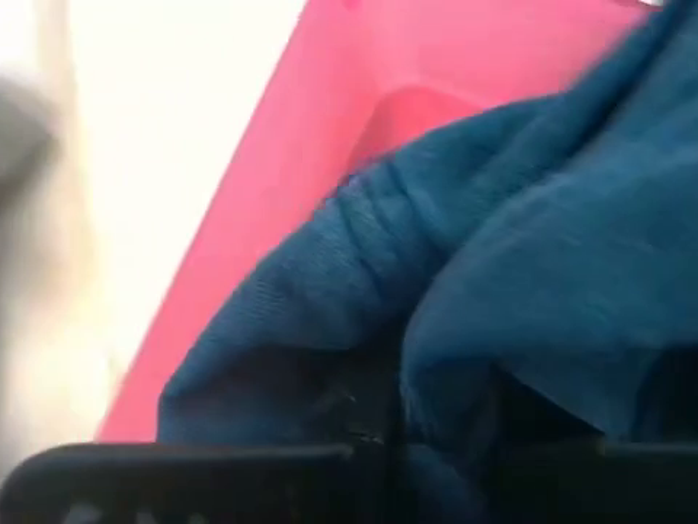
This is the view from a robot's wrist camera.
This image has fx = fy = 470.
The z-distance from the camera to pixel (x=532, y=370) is three inches.
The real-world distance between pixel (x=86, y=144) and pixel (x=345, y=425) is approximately nine inches.
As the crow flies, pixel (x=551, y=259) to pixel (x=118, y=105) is nine inches.
